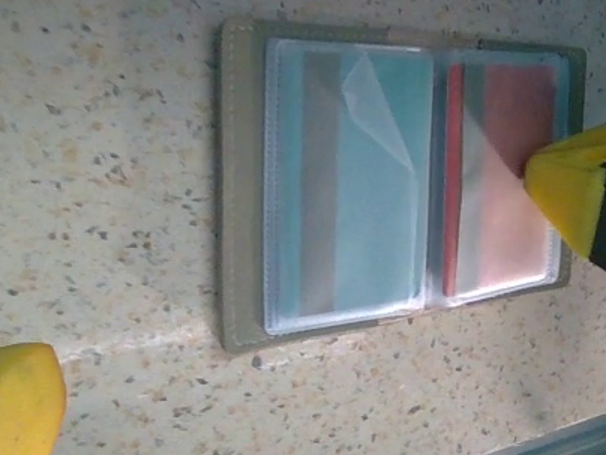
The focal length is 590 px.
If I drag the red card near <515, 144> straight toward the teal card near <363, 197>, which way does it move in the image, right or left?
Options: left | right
left
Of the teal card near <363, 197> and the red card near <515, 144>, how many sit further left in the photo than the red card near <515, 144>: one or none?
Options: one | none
one
